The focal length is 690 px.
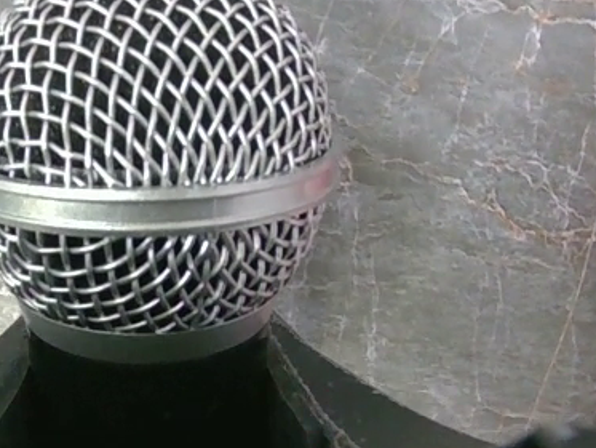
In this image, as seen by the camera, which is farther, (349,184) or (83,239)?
(349,184)

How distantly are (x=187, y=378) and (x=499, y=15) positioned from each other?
146 millimetres

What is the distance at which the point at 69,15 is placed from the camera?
6.8 cm

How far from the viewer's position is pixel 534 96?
0.630ft

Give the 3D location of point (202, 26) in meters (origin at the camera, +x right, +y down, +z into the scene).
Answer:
(-0.010, -0.020, 0.070)

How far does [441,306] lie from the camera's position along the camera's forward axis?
188 millimetres

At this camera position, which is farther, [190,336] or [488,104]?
[488,104]

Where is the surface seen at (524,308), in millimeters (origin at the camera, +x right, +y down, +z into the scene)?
(56, 21, 190)

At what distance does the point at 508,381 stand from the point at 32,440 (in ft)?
0.433

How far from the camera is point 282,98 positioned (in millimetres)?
75

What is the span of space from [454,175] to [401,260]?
0.084 feet

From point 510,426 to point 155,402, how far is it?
130 mm

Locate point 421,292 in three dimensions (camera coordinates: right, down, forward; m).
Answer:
(0.030, 0.018, 0.188)

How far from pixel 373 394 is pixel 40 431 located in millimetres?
48

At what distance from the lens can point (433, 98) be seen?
0.190 metres

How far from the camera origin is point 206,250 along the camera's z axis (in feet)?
0.236

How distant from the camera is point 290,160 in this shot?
76 millimetres

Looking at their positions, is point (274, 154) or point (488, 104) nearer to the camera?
point (274, 154)

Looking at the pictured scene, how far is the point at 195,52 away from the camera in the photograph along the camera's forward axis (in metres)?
0.069

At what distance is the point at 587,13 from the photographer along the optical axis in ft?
0.637
